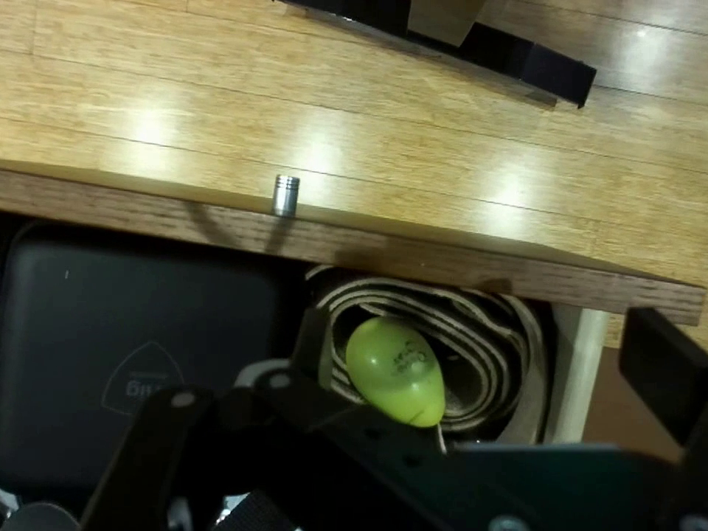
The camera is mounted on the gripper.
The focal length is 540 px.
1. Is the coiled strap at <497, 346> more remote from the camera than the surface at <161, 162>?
no
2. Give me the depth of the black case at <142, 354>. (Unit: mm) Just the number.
231
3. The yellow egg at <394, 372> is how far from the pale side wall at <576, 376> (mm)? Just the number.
78
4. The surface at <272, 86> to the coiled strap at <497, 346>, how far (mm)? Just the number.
1029
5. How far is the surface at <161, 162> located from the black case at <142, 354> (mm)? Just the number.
1057
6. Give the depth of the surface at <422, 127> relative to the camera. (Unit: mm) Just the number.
1163
